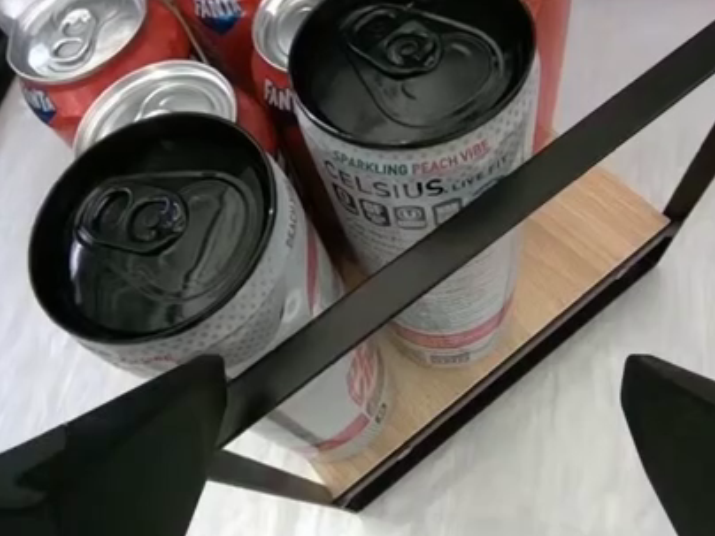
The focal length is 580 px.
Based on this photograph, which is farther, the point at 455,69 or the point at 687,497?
the point at 455,69

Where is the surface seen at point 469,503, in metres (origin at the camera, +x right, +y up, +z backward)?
(0.053, -0.110, -0.264)

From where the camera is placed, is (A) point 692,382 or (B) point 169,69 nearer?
(A) point 692,382

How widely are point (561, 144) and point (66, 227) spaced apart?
11.2cm

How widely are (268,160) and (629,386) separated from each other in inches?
3.24

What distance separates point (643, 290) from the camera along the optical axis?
292 millimetres

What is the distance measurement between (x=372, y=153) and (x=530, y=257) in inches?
6.46

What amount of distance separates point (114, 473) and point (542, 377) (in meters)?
0.247

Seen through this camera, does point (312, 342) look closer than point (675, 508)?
No

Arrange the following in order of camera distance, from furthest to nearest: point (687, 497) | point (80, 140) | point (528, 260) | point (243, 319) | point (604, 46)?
point (604, 46) → point (528, 260) → point (80, 140) → point (243, 319) → point (687, 497)

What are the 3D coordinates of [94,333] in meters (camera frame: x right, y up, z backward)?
(-0.051, -0.013, -0.111)

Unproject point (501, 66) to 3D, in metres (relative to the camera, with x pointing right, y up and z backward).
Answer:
(0.031, 0.043, -0.122)

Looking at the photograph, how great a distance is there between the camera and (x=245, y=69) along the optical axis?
0.226 metres

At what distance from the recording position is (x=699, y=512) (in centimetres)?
8.3

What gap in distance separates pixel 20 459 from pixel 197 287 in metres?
0.051

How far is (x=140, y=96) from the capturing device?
0.184 metres

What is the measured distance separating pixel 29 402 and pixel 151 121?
272mm

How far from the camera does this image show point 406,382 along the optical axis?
0.246m

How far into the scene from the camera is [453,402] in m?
0.242

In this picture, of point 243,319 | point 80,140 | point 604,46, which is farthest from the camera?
point 604,46

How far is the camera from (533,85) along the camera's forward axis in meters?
0.121

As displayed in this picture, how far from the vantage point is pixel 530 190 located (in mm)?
129

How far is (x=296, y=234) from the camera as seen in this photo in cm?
12.3
